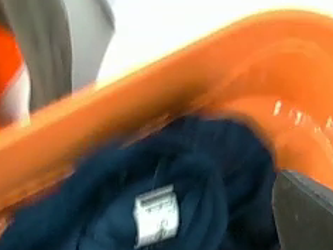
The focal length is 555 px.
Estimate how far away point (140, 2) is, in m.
0.541
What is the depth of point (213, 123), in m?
0.407
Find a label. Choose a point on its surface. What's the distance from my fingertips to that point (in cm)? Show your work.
Where the fingertips would meet: at (116, 182), depth: about 14.9 cm
Label: at (155, 215), depth: about 37.9 cm
Ahead = object depth - fingertip depth = 37.9 - 14.9 = 23.0 cm
Right of the fingertips: about 2.4 cm
Down from the fingertips: about 5.2 cm
Distance = sqrt(ahead^2 + right^2 + down^2) = sqrt(23.0^2 + 2.4^2 + 5.2^2) = 23.7 cm
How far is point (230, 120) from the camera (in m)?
0.404
